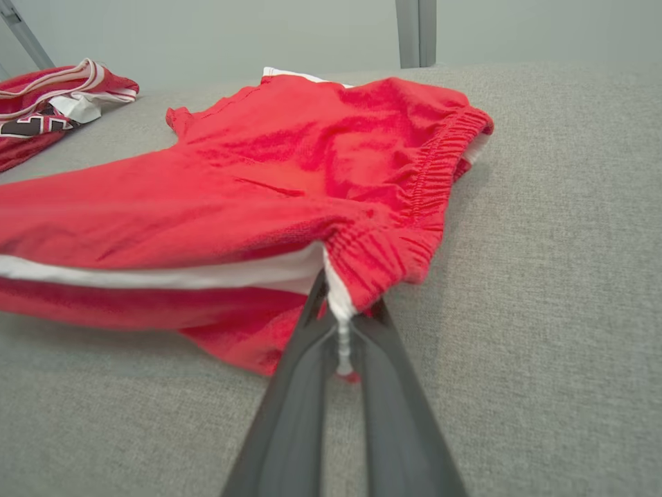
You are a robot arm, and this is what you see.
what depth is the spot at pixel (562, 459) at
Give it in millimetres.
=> 115 mm.
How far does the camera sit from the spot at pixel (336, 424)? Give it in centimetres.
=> 13.8 cm.
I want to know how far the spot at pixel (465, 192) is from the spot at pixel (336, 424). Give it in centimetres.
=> 14.3 cm.
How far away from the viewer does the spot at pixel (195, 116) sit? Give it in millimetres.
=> 328 mm.
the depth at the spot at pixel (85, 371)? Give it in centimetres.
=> 18.2 cm.
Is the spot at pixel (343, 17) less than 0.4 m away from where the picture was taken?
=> No.
